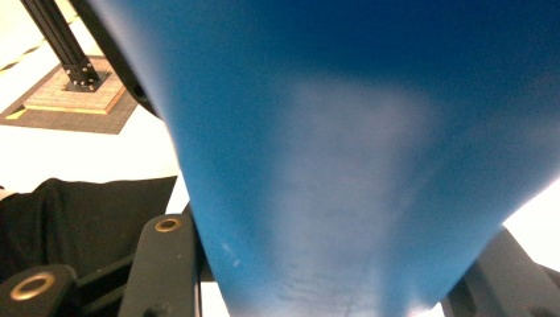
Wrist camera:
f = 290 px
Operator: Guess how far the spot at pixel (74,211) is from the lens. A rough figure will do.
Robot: about 308 mm
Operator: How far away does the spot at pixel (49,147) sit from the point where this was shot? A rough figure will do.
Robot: about 1078 mm
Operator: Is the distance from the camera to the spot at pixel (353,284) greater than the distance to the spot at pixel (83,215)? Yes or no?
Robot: no
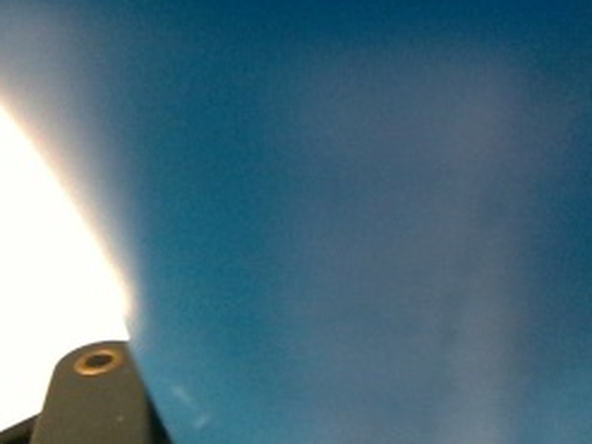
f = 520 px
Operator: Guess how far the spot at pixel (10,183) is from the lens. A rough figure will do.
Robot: about 248 mm
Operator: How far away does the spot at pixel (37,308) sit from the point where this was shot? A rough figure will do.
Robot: about 198 mm
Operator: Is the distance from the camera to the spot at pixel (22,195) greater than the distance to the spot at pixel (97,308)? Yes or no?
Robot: yes
